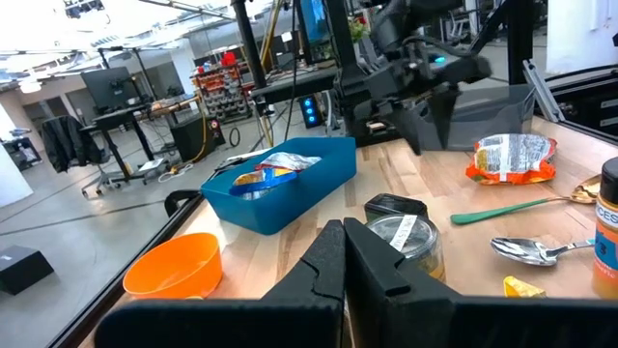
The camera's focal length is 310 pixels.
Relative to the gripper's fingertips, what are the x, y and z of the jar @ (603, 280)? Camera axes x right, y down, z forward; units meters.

[0.218, 0.062, 0.132]

